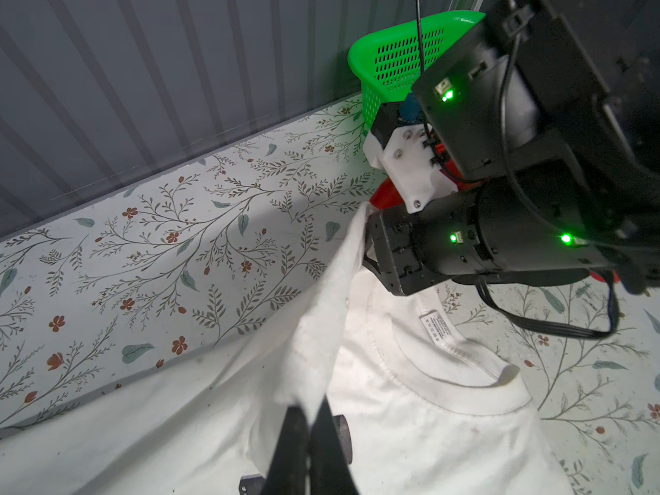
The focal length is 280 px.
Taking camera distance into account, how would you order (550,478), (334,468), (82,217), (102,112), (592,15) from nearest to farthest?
(334,468)
(592,15)
(550,478)
(102,112)
(82,217)

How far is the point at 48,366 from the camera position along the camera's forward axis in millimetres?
261

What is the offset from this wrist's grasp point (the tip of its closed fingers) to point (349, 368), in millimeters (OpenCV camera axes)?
(28, 65, 195)

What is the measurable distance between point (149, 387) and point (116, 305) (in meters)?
0.105

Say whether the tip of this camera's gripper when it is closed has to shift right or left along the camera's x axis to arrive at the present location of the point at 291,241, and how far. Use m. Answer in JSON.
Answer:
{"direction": "left", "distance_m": 0.042}

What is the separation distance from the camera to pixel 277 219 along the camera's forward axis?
36.9 centimetres

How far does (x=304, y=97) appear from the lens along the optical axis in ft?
1.582

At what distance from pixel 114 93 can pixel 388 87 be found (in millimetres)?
401

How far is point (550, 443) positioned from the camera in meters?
0.274

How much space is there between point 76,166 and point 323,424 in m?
0.457

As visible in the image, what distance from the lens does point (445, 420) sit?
0.275m

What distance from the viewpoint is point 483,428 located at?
0.274 meters

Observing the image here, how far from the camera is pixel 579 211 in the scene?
129 mm

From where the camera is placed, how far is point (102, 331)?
11.10 inches

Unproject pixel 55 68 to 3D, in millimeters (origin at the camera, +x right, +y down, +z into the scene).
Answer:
(-290, -177, 269)

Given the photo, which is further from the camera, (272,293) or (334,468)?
(272,293)

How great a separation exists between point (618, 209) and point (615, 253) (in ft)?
0.065

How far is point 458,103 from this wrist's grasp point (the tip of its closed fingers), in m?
0.139

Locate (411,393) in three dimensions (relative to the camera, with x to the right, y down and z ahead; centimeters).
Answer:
(8.0, 13.5, 28.3)

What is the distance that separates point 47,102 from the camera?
28.3 cm

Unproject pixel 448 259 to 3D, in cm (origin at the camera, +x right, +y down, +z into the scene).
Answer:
(8.1, 0.8, 20.1)

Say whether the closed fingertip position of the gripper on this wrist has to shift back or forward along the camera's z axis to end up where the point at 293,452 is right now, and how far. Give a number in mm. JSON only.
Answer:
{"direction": "back", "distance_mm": 27}

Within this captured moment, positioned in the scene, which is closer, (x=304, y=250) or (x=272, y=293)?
(x=272, y=293)

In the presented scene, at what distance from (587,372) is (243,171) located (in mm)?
463

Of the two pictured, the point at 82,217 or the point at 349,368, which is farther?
the point at 82,217

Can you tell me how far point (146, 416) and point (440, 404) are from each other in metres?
0.278

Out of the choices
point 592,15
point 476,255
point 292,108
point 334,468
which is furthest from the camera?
point 292,108
